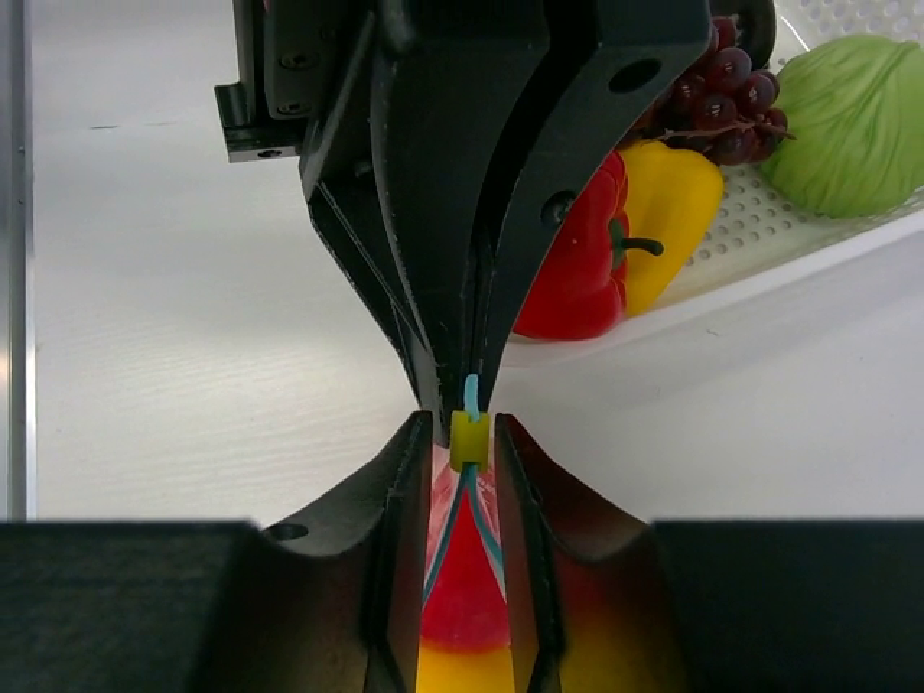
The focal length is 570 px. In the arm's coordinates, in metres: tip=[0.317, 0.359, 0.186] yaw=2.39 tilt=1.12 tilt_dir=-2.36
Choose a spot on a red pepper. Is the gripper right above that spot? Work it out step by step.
Red pepper: at (578, 276)
Spot straight below the gripper: (461, 426)
Error right in the picture ≈ 0.047 m
Error up in the picture ≈ 0.061 m
Picture right, in the arm's axes = (cos(yaw), sin(yaw)) = (cos(2.39), sin(2.39)) = (-0.731, 0.683)
Picture up, in the arm's axes = (-sin(yaw), cos(yaw)) = (-0.683, -0.731)
Move = error right × picture right + error up × picture up = 0.047 × (-0.731, 0.683) + 0.061 × (-0.683, -0.731) = (-0.076, -0.012) m
Goal = tip + move = (0.317, 0.359) + (-0.076, -0.012) = (0.241, 0.347) m
Length of the move = √((-0.076)² + (-0.012)²) = 0.077 m
Lined up (within 0.02 m)? 0.077 ≥ 0.02, so no
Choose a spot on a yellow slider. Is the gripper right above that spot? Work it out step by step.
Yellow slider: at (469, 438)
Spot straight below the gripper: (461, 426)
Error right in the picture ≈ 0.002 m
Error up in the picture ≈ -0.004 m
Picture right, in the arm's axes = (cos(yaw), sin(yaw)) = (cos(2.39), sin(2.39)) = (-0.731, 0.683)
Picture up, in the arm's axes = (-sin(yaw), cos(yaw)) = (-0.683, -0.731)
Move = error right × picture right + error up × picture up = 0.002 × (-0.731, 0.683) + (-0.004) × (-0.683, -0.731) = (0.001, 0.004) m
Goal = tip + move = (0.317, 0.359) + (0.001, 0.004) = (0.318, 0.363) m
Length of the move = √(0.001² + 0.004²) = 0.004 m
Lined up (within 0.02 m)? 0.004 < 0.02, so yes
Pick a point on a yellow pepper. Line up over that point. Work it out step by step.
Yellow pepper: at (674, 202)
Spot straight below the gripper: (461, 426)
Error right in the picture ≈ 0.112 m
Error up in the picture ≈ 0.119 m
Picture right, in the arm's axes = (cos(yaw), sin(yaw)) = (cos(2.39), sin(2.39)) = (-0.731, 0.683)
Picture up, in the arm's axes = (-sin(yaw), cos(yaw)) = (-0.683, -0.731)
Move = error right × picture right + error up × picture up = 0.112 × (-0.731, 0.683) + 0.119 × (-0.683, -0.731) = (-0.163, -0.010) m
Goal = tip + move = (0.317, 0.359) + (-0.163, -0.010) = (0.154, 0.349) m
Length of the move = √((-0.163)² + (-0.010)²) = 0.163 m
Already lined up (within 0.02 m)? 0.163 ≥ 0.02, so no
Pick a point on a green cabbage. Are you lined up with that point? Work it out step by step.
Green cabbage: at (852, 121)
Spot straight below the gripper: (461, 426)
Error right in the picture ≈ 0.207 m
Error up in the picture ≈ 0.165 m
Picture right, in the arm's axes = (cos(yaw), sin(yaw)) = (cos(2.39), sin(2.39)) = (-0.731, 0.683)
Picture up, in the arm's axes = (-sin(yaw), cos(yaw)) = (-0.683, -0.731)
Move = error right × picture right + error up × picture up = 0.207 × (-0.731, 0.683) + 0.165 × (-0.683, -0.731) = (-0.264, 0.021) m
Goal = tip + move = (0.317, 0.359) + (-0.264, 0.021) = (0.053, 0.380) m
Length of the move = √((-0.264)² + 0.021²) = 0.265 m
Lined up (within 0.02 m)? 0.265 ≥ 0.02, so no
